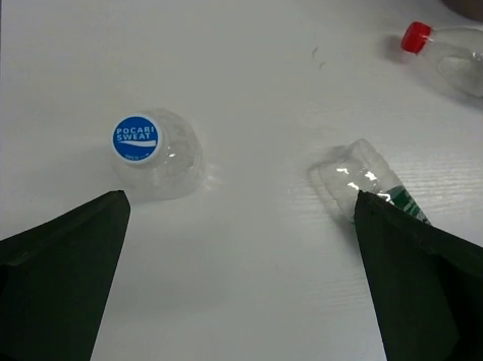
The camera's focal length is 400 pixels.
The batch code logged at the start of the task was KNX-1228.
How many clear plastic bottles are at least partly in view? Three bottles
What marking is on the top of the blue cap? It has white lettering ending in the word SWEAT, with a white wave shape below it.
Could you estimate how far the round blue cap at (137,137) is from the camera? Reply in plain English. Looks like 21.0 centimetres.
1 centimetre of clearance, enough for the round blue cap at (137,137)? No
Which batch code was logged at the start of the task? KNX-1228
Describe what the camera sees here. Clear plastic bottles are spread out on a plain whitish surface, one standing upright and others lying on their sides. Two dark gripper fingers reach in from the lower left and lower right. Part of a dark object shows in the top right corner.
